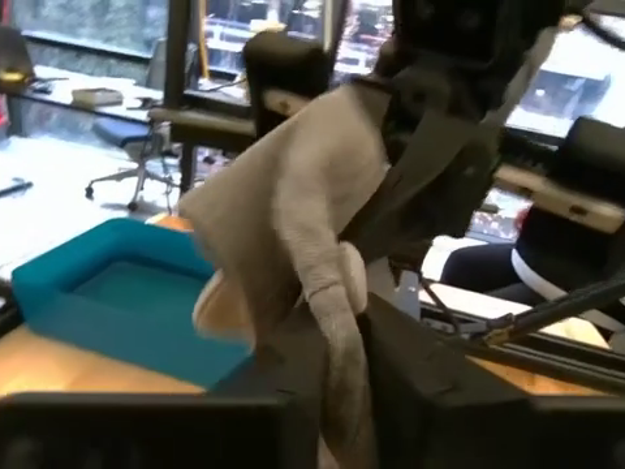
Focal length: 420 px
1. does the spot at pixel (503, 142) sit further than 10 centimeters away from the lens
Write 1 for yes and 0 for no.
1
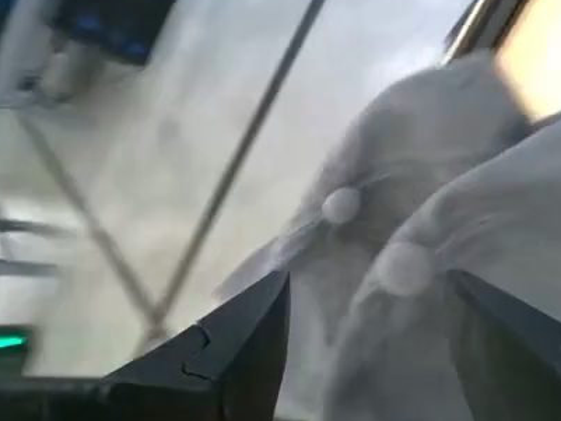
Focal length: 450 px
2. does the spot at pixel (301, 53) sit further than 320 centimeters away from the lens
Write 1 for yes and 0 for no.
0
